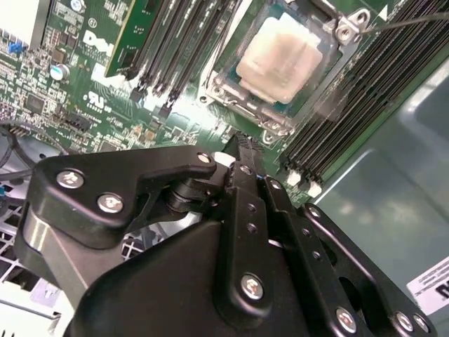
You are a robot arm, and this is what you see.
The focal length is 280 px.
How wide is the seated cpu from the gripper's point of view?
43 millimeters
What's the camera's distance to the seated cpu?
171 millimeters
